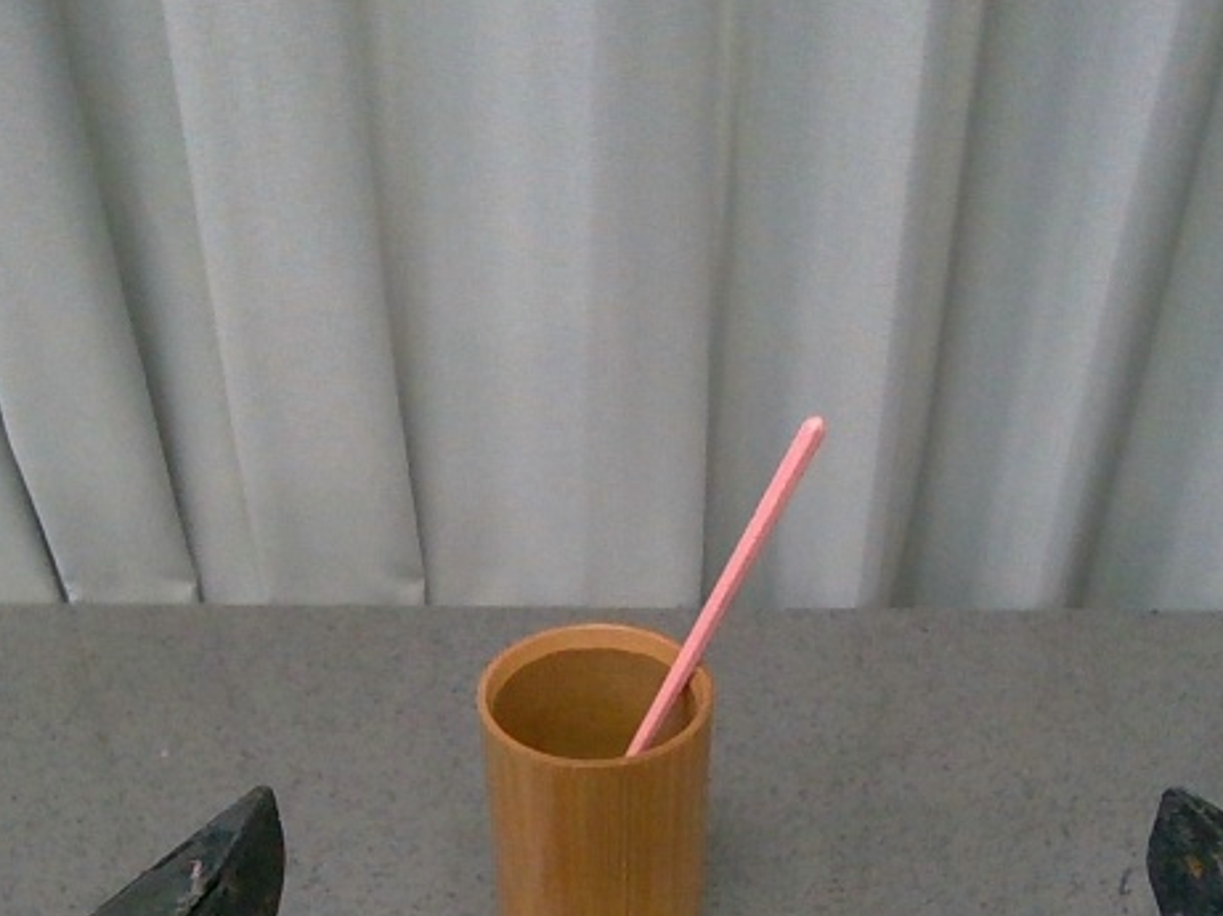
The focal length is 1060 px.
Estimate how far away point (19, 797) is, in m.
0.508
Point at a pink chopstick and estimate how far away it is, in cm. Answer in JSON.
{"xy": [728, 580], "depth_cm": 37.1}
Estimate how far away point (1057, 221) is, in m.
0.565
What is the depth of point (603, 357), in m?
0.566
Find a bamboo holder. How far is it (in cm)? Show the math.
Location: (595, 858)
Opposite edges: (492, 823), (704, 823)
Apparent span = 704 - 492 = 212 px
Actual span ~ 7.5 cm
Depth = focal length * actual span / apparent span = 1060 * 7.5 / 212 = 37.5 cm
